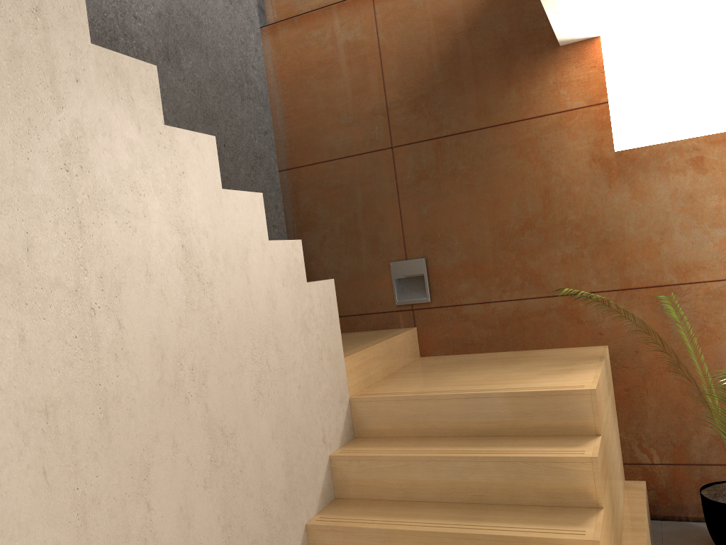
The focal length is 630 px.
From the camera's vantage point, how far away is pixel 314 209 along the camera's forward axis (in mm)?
3972

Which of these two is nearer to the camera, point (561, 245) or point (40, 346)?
point (40, 346)

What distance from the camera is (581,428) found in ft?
7.99

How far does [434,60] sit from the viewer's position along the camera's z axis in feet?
11.8

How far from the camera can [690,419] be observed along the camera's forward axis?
3.18 metres

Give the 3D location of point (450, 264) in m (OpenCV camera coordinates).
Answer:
(0.51, -0.05, 3.64)

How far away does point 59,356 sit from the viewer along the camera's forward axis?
1.48 meters

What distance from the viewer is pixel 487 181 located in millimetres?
3521

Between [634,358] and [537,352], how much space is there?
0.48 meters

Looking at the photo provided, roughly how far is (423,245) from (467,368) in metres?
0.84

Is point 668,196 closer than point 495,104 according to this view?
Yes

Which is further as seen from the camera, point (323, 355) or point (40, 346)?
point (323, 355)

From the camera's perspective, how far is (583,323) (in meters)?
3.36

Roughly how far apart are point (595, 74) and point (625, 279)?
1.07m

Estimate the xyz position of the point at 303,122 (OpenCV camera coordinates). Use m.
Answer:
(-0.38, -0.95, 3.97)

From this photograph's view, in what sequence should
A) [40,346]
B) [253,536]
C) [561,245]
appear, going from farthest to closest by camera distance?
[561,245], [253,536], [40,346]

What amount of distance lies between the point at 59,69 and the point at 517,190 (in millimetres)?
2477

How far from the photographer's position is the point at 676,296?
3.17 metres

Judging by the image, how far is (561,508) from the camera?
7.29 feet

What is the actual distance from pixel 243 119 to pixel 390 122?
88 cm

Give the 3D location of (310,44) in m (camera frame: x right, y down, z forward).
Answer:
(-0.32, -1.42, 3.91)

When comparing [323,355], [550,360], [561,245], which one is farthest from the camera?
[561,245]

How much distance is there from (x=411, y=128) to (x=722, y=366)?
207 centimetres
